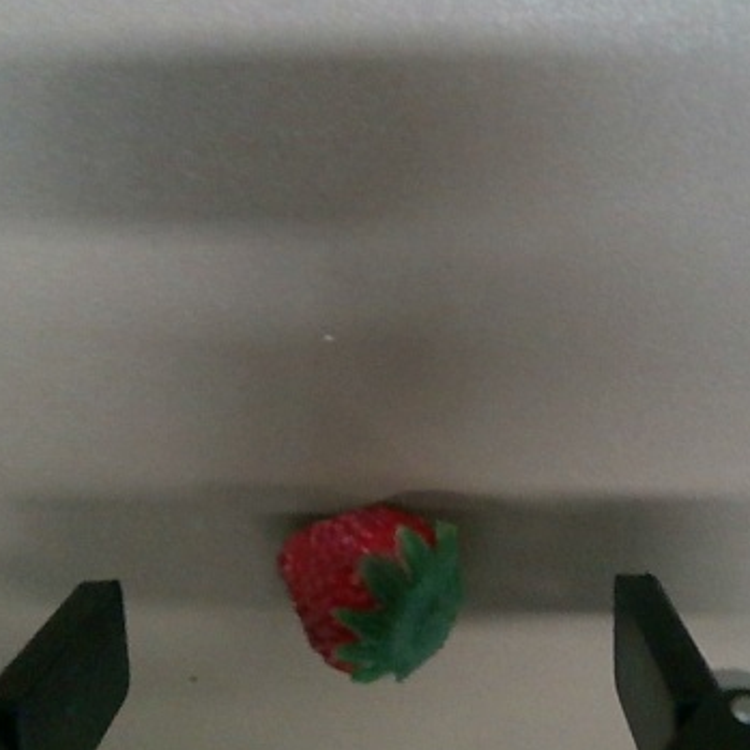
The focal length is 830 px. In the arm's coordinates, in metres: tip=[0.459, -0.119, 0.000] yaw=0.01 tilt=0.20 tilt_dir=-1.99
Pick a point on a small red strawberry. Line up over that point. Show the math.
Small red strawberry: at (370, 577)
Spot straight below the gripper: (371, 594)
Gap right in the image ≈ 0.002 m
Gap up in the image ≈ 0.011 m
Image right, in the arm's axes = (cos(yaw), sin(yaw)) = (cos(0.01), sin(0.01)) = (1.000, 0.010)
Image up, in the arm's axes = (-sin(yaw), cos(yaw)) = (-0.010, 1.000)
Move = gap right × image right + gap up × image up = 0.002 × (1.000, 0.010) + 0.011 × (-0.010, 1.000) = (0.002, 0.011) m
New position = tip + move = (0.459, -0.119) + (0.002, 0.011) = (0.461, -0.108) m
Length of the move = √(0.002² + 0.011²) = 0.011 m
Lined up to begin with (within 0.02 m)? 0.011 < 0.02, so yes
